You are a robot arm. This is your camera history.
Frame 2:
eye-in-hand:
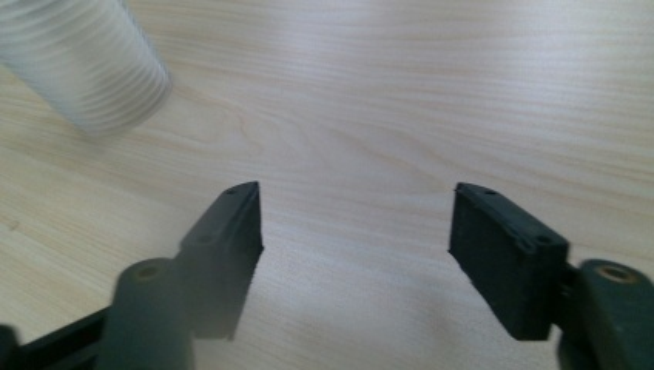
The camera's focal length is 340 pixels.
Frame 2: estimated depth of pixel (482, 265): 0.08 m
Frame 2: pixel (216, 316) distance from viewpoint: 0.07 m
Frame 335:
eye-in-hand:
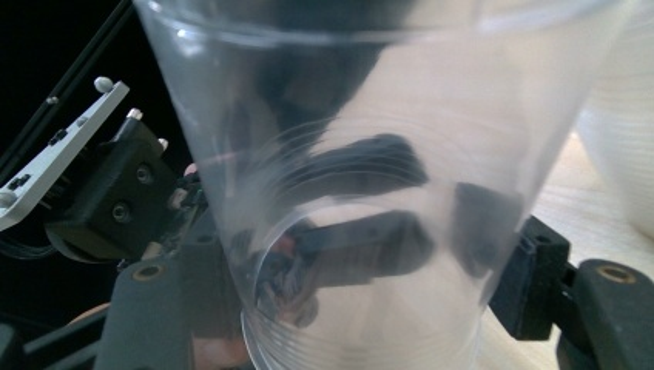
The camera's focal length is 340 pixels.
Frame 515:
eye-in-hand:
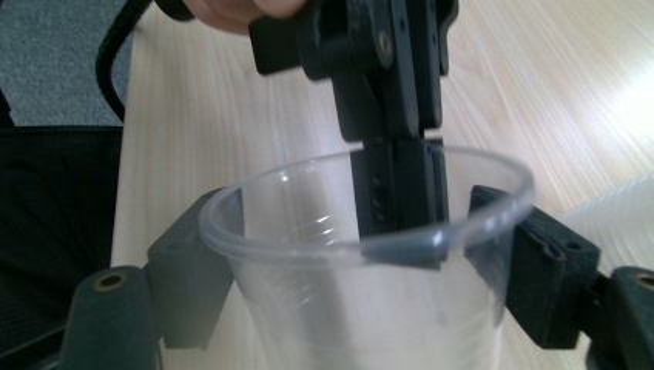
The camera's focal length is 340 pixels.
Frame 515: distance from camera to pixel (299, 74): 0.23 m
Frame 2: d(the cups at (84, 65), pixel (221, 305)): 0.17 m
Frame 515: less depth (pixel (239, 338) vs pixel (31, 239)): pixel (239, 338)
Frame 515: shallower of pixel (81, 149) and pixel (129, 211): pixel (129, 211)
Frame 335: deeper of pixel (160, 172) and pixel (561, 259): pixel (160, 172)
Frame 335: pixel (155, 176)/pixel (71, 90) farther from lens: pixel (71, 90)
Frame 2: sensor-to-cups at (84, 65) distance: 0.17 m
